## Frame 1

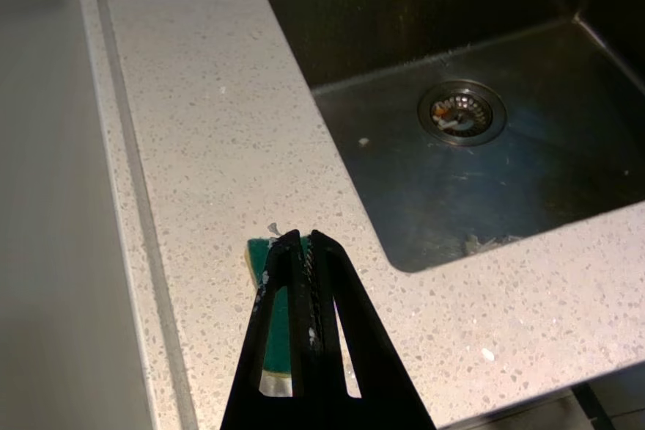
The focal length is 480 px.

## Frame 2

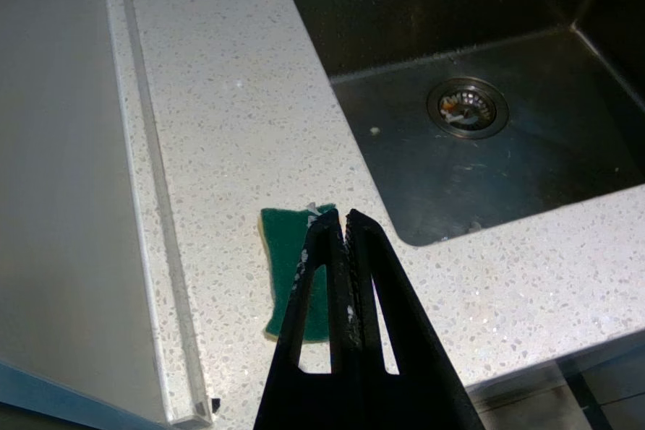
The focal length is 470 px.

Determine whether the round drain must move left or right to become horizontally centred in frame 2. Left
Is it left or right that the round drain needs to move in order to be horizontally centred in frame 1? Left
